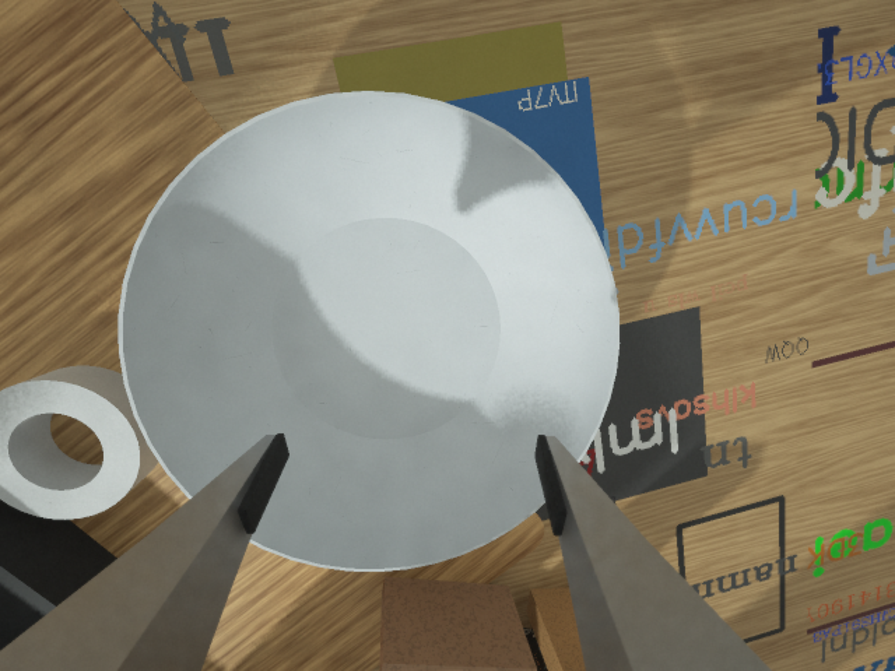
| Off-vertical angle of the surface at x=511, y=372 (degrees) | 59 |
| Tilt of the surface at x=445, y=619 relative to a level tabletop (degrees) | 90 |
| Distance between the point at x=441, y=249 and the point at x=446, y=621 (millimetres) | 170 |
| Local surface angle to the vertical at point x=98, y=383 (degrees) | 0 |
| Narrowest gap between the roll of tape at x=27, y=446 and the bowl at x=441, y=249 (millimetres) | 30 |
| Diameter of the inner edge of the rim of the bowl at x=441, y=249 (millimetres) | 158 |
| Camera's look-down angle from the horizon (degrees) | 76 |
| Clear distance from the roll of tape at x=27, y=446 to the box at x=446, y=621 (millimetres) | 120 |
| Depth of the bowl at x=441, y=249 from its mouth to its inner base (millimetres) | 42 |
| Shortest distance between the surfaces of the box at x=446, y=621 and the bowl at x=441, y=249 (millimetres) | 47 |
